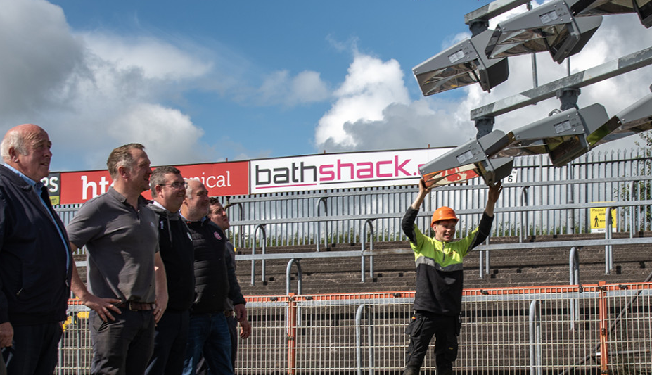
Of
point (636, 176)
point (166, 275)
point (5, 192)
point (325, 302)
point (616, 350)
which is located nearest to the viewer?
point (5, 192)

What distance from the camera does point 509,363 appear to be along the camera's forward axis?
370 inches

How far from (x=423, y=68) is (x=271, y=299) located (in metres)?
4.01

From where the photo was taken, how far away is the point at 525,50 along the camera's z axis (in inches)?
276

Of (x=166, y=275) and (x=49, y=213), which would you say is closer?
(x=49, y=213)

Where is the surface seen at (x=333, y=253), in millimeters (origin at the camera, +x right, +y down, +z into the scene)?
(150, 1140, 16057)

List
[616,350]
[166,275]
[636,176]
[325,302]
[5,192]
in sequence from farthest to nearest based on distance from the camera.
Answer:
[636,176] → [325,302] → [616,350] → [166,275] → [5,192]

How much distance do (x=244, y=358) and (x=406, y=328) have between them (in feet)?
6.42

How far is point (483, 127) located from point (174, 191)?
2638mm

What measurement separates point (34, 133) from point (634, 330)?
5.89m

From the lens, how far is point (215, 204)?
8381 millimetres

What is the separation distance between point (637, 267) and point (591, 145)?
890 cm

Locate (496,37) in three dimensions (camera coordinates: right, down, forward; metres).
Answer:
(1.31, -1.15, 7.03)

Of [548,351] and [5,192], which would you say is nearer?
[5,192]

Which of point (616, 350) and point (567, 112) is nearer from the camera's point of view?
point (567, 112)

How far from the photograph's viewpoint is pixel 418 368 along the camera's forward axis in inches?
316

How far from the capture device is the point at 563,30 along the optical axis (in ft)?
21.6

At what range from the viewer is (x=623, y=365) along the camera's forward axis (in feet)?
28.4

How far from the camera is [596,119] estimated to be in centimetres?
689

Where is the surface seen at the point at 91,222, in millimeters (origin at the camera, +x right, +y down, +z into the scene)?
(-1340, 203, 5530)

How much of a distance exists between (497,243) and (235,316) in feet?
31.9

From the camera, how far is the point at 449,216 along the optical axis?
8.34 m

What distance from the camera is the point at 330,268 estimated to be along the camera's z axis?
60.1 feet
